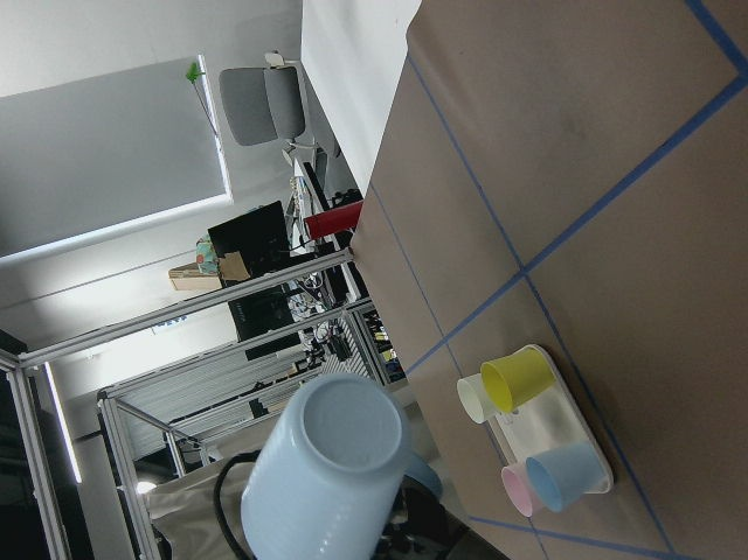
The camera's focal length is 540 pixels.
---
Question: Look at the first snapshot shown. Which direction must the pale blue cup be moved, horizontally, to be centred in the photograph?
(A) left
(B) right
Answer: A

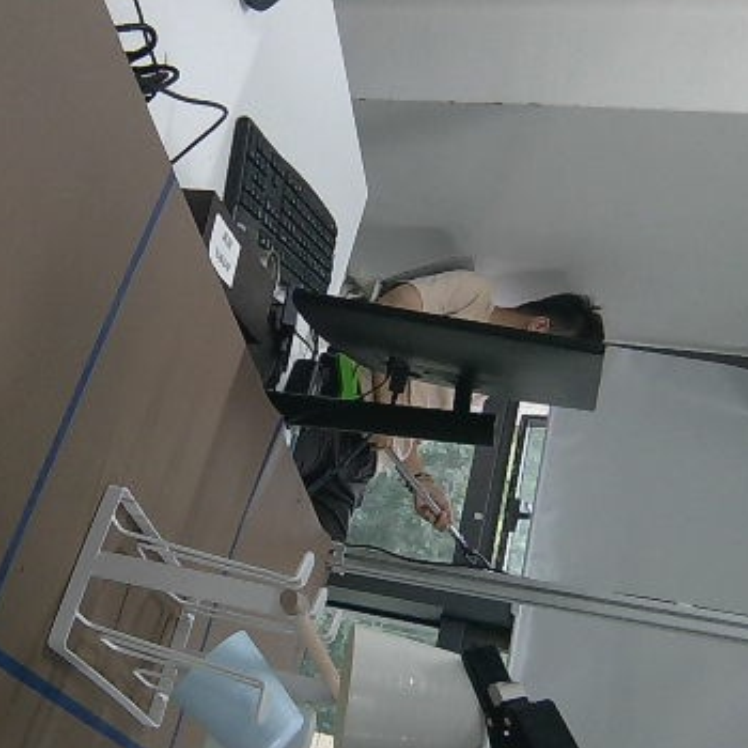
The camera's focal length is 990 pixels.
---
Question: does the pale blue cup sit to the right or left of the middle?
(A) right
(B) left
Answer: B

